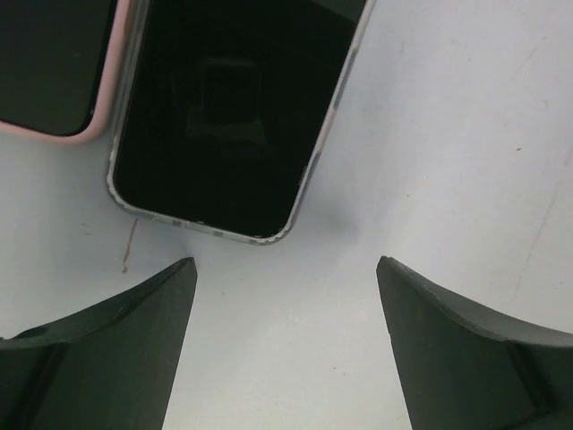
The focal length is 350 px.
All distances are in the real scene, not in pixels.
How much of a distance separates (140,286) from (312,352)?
0.104 meters

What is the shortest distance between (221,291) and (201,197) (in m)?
0.046

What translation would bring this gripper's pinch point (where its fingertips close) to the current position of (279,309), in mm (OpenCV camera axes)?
(-3, 26, 19)

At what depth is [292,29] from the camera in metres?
0.127

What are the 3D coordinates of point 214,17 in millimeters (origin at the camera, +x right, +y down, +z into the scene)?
(-26, -69, 120)

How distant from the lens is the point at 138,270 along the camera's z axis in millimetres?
147

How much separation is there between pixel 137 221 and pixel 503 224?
0.583ft

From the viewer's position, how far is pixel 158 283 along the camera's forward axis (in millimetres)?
111

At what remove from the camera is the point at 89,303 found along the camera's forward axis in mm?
147

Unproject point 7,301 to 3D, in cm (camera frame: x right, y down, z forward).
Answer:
(-11.4, 3.4, 14.0)

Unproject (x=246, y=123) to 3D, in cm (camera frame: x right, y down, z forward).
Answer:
(-1.6, -3.6, 13.4)

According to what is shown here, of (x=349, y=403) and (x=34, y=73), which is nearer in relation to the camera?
(x=34, y=73)

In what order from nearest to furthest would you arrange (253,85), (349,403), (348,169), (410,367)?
(410,367), (253,85), (348,169), (349,403)

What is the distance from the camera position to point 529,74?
15.7 centimetres

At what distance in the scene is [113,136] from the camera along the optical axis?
127 millimetres

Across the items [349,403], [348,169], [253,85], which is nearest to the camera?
[253,85]

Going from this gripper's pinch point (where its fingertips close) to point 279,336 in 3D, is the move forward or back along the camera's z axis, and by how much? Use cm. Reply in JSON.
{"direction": "forward", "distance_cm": 2.4}

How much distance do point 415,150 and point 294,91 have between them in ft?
0.204

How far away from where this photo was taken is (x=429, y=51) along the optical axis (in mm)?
144

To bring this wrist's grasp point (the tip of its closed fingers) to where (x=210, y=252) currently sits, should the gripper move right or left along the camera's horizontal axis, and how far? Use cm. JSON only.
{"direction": "left", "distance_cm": 3.2}

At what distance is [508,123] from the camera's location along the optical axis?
0.534ft

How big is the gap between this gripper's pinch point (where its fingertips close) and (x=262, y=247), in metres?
0.013

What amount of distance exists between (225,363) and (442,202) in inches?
5.20

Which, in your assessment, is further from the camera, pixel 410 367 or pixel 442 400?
pixel 410 367

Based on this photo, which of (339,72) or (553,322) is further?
(553,322)

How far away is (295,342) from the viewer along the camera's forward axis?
0.176m

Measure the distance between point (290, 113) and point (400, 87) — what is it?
49mm
